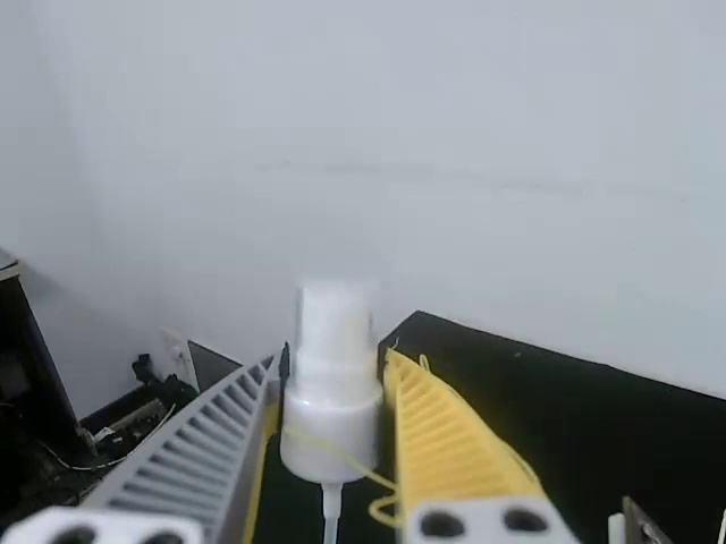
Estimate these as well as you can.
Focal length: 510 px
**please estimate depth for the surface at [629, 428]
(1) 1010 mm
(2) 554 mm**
(2) 554 mm

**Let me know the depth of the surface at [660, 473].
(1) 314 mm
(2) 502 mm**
(2) 502 mm

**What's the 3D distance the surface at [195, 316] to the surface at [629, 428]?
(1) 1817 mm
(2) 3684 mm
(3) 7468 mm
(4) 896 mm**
(4) 896 mm

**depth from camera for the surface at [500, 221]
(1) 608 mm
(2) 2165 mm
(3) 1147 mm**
(1) 608 mm

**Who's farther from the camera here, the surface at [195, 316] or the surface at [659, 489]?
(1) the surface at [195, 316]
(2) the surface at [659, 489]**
(1) the surface at [195, 316]

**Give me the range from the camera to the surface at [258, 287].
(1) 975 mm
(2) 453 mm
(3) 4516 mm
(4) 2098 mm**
(1) 975 mm

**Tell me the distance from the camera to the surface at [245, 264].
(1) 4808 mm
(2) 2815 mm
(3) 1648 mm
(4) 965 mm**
(4) 965 mm

